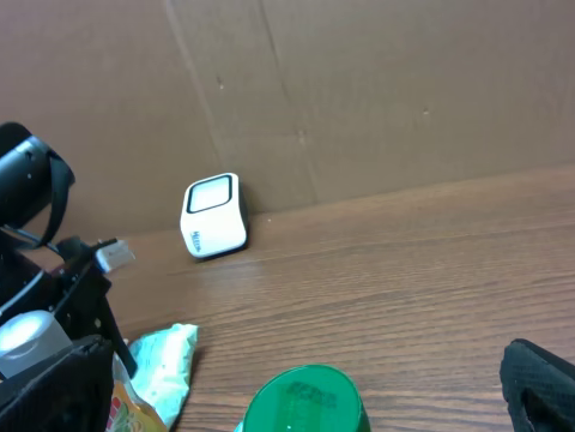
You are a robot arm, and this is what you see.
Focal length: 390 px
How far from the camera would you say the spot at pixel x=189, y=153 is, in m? Approx. 0.684 metres
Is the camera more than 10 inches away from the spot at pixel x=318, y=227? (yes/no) Yes
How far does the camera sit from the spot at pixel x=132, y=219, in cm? Approx. 79.4 centimetres
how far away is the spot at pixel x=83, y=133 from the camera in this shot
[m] Approx. 0.727 metres
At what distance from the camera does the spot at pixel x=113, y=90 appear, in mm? Approx. 668 millimetres
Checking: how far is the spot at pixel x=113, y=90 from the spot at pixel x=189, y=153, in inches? Approx. 6.3 inches
